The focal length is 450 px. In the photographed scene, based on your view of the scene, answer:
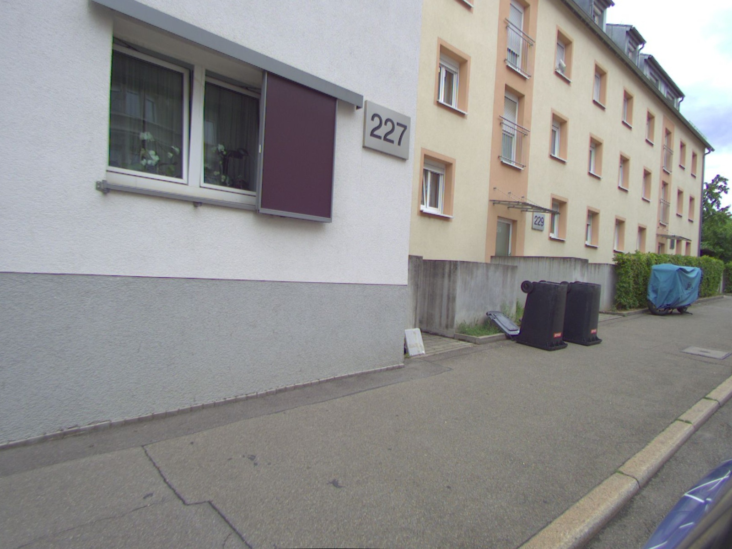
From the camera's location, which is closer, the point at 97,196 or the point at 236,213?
the point at 97,196

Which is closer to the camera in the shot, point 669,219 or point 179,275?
point 179,275

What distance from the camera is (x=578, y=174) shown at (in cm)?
1654

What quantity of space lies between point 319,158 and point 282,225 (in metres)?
0.76

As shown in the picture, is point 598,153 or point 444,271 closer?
point 444,271

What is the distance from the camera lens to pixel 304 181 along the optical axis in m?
4.39

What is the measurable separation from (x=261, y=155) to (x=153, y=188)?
975mm

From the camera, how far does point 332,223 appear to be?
15.9ft

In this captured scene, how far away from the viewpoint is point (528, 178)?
1402 cm

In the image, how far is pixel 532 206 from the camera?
12903 millimetres

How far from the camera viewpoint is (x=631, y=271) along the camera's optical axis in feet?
40.7

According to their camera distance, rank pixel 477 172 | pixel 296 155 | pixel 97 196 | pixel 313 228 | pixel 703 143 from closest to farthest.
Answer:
1. pixel 97 196
2. pixel 296 155
3. pixel 313 228
4. pixel 477 172
5. pixel 703 143

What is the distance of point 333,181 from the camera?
4644mm

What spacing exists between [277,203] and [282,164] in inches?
14.2

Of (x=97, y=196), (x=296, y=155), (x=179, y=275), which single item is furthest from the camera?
(x=296, y=155)

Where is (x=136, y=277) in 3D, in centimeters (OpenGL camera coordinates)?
(-179, -2, -342)

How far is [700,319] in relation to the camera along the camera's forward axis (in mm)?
11866

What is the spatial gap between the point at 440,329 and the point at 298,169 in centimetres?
441

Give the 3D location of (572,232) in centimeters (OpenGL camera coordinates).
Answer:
(713, 142, -1634)

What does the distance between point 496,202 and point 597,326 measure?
14.8 ft

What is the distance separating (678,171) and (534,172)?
631 inches

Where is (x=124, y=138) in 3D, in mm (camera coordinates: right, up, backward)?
(-2176, 1173, -3926)

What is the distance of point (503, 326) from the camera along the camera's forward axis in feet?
26.0
